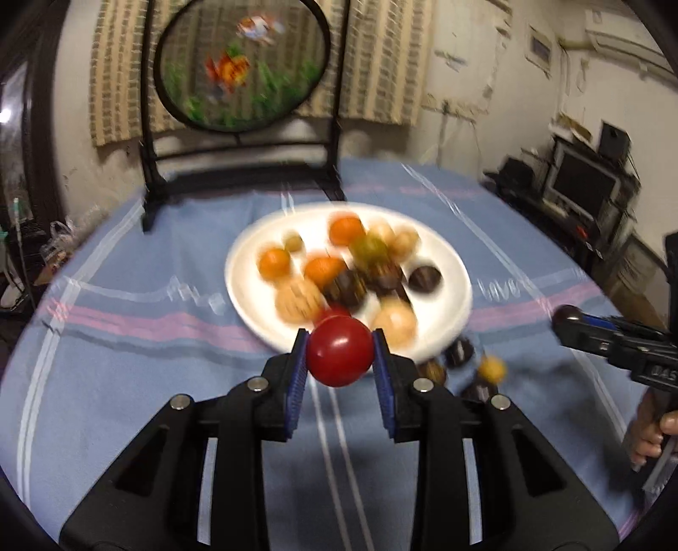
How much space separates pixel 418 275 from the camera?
269 mm

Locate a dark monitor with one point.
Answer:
[585,182]

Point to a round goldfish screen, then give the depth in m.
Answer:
(242, 64), 0.302 m

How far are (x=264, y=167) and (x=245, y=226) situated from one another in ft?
0.460

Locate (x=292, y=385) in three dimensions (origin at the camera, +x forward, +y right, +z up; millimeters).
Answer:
(84, -16, -41)

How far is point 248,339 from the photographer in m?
0.216

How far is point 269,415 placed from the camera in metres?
0.067

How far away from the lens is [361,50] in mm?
755

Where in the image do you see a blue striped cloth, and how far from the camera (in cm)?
(127, 339), 18.3 cm

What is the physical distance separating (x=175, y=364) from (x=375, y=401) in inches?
6.61

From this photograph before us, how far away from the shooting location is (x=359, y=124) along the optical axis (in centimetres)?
101.3

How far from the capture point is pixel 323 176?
0.462m

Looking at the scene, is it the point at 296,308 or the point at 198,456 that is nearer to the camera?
the point at 198,456

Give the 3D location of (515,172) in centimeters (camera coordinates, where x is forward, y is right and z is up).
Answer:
(101.3, 87.5, 47.7)

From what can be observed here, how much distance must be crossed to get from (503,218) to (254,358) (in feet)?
1.755

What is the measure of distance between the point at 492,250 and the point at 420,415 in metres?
0.371

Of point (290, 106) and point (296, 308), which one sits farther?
point (290, 106)

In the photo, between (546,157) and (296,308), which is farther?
(546,157)

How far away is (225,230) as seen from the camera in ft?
1.142

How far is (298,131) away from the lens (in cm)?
97.9
